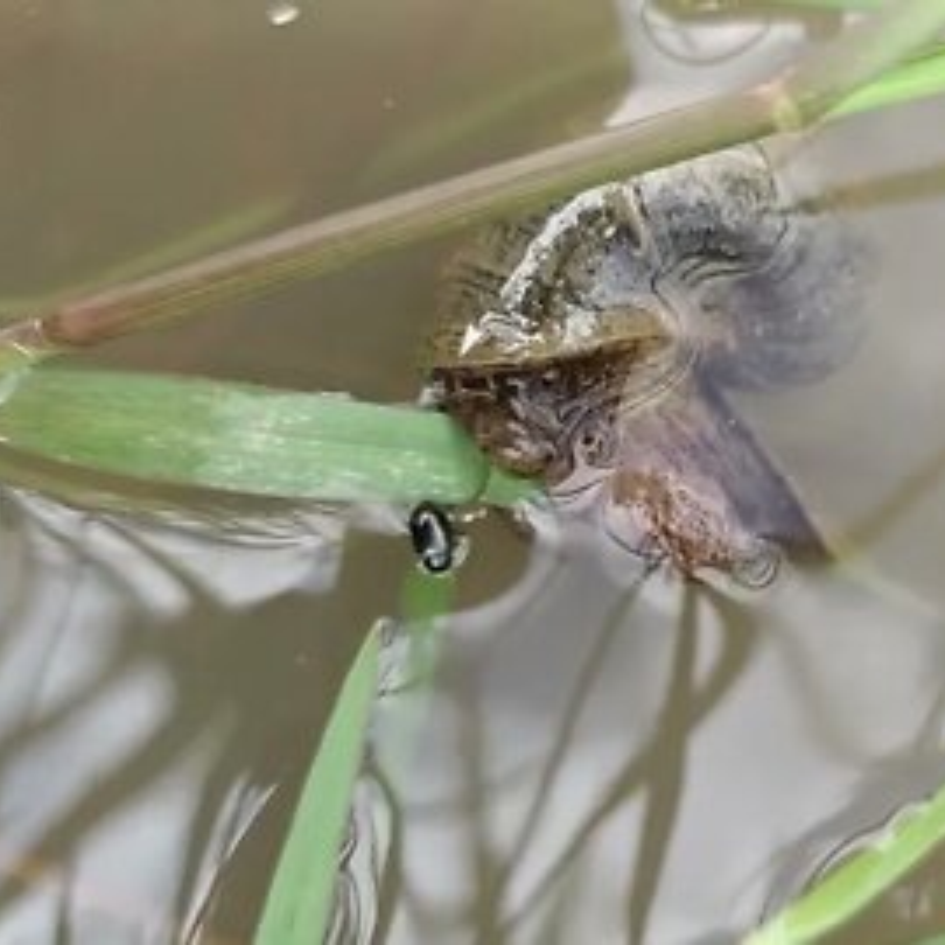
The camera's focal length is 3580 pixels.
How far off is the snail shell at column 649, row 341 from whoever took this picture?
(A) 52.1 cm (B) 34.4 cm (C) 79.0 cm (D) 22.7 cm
(B) 34.4 cm
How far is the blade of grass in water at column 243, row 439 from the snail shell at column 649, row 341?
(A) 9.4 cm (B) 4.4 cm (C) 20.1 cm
(B) 4.4 cm
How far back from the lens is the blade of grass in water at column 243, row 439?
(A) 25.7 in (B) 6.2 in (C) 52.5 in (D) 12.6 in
(D) 12.6 in
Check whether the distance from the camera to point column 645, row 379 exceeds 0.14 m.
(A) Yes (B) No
(A) Yes
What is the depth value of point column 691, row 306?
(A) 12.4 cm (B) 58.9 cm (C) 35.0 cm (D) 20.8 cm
(C) 35.0 cm
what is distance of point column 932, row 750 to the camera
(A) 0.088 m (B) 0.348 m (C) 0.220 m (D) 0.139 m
(B) 0.348 m
